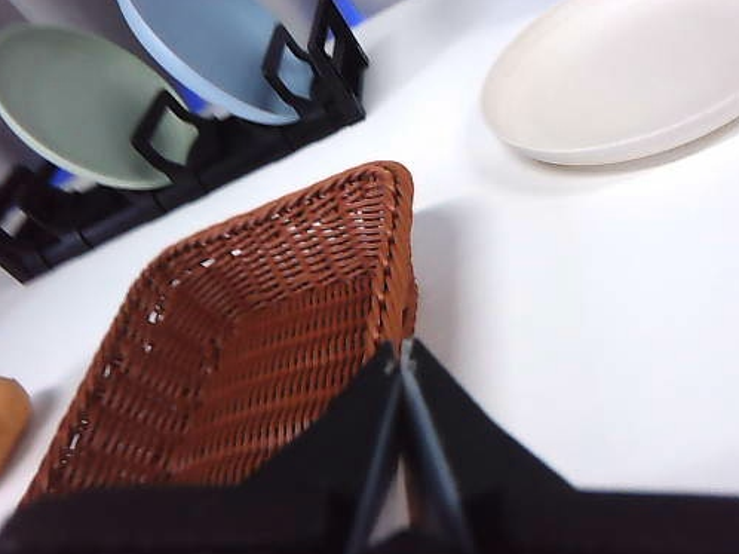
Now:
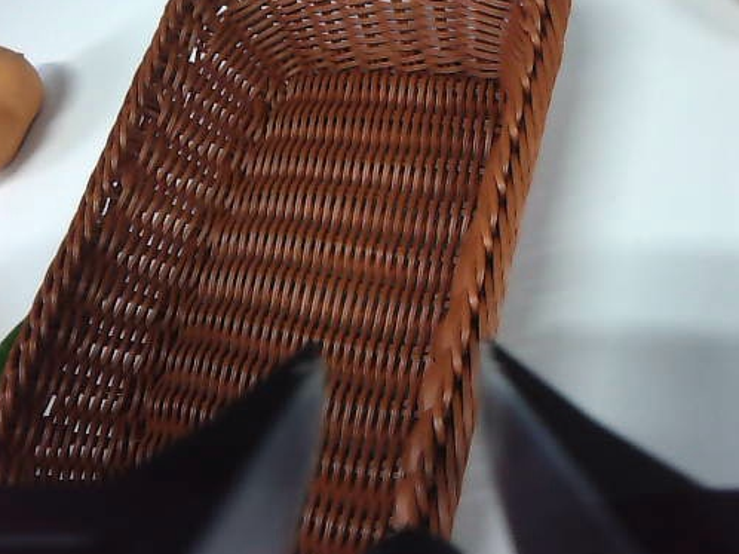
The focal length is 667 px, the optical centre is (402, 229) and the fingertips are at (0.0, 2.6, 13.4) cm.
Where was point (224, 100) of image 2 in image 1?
[180, 348]
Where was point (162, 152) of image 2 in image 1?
[125, 392]
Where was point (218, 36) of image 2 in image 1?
[173, 301]
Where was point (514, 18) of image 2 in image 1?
[383, 212]
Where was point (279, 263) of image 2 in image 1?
[232, 459]
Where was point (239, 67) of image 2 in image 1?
[191, 322]
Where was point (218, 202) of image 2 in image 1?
[177, 429]
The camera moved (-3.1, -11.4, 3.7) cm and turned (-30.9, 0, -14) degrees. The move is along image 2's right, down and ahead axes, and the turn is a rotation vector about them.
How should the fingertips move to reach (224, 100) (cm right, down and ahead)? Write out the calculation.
Match in image 1: (180, 348)
Lens distortion: small
With the camera's turn undone = (180, 348) rotated by (30.9, 0, 14) degrees = (186, -85)
Shift in y = -85 - 100 = -185 px
Pixels from centre = -85 - 229 = -314 px
Depth = (focal length * move down - pixels from centre * move ahead) / shift = (667 * (-11.4) - (-314) * 3.7) / (-185) = (-7603.8 - (-1161.8)) / (-185) = -6442 / (-185) = 34.8 cm
Right of the camera = (x - centre x) * depth / focal length = (224 - 402) * 34.8 / 667 = -9.3 cm
Down from the camera = (y - centre y) * depth / focal length = (100 - 229) * 34.8 / 667 = -6.7 cm
Offset = (right, down, depth) - fingertips = (-9.3, -6.7, 34.8) - (0.0, 2.6, 13.4) = (-9.3, -9.3, 21.4) cm
Between the fingers? no
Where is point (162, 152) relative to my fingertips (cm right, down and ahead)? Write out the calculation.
Match in image 1: (125, 392)
Lens distortion: small
With the camera's turn undone = (125, 392) rotated by (30.9, 0, 14) degrees = (126, -51)
Shift in y = -51 - 152 = -203 px
Pixels from centre = -51 - 229 = -280 px
Depth = (focal length * move down - pixels from centre * move ahead) / shift = (667 * (-11.4) - (-280) * 3.7) / (-203) = (-7603.8 - (-1036)) / (-203) = -6567.8 / (-203) = 32.4 cm
Right of the camera = (x - centre x) * depth / focal length = (162 - 402) * 32.4 / 667 = -11.7 cm
Down from the camera = (y - centre y) * depth / focal length = (152 - 229) * 32.4 / 667 = -3.7 cm
Offset = (right, down, depth) - fingertips = (-11.7, -3.7, 32.4) - (0.0, 2.6, 13.4) = (-11.7, -6.3, 19.0) cm
Between the fingers? no
